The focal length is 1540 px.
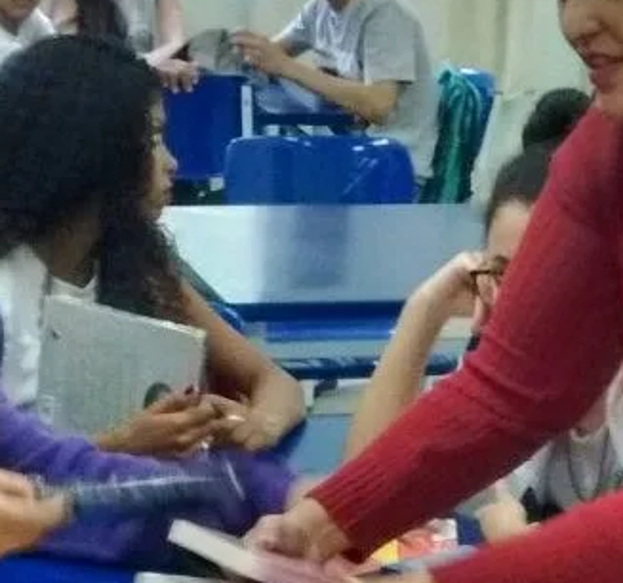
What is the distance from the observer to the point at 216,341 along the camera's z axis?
2253 mm

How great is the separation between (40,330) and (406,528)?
0.80 meters

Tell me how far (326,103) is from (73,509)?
11.5 feet

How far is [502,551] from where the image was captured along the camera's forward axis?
1.02 m

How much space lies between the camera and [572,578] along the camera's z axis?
1.00 m

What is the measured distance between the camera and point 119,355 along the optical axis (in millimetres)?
1858

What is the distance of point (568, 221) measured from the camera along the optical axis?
1.29 meters

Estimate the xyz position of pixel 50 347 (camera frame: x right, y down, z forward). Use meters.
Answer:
(-0.32, 0.07, 1.91)

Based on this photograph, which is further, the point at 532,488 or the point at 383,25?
the point at 383,25

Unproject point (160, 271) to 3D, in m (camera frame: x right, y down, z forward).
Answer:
(-0.21, -0.03, 2.15)

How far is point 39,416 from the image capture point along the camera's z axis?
1942 millimetres

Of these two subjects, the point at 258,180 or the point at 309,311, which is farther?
the point at 258,180

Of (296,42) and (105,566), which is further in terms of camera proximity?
(296,42)

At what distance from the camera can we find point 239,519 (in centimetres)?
154

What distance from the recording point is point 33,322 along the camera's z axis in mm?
2024

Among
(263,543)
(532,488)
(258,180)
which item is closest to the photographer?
(263,543)

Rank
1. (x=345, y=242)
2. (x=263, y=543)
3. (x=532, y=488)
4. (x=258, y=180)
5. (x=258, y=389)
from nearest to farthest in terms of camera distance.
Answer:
1. (x=263, y=543)
2. (x=532, y=488)
3. (x=258, y=389)
4. (x=345, y=242)
5. (x=258, y=180)

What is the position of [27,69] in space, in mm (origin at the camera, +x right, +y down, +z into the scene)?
(-390, -305, 2135)

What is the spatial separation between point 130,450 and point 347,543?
51 centimetres

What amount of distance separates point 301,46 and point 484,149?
31.4 inches

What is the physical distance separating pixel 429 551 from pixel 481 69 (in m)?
4.13

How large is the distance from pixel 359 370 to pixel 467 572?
141 centimetres

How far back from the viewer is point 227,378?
7.39 ft
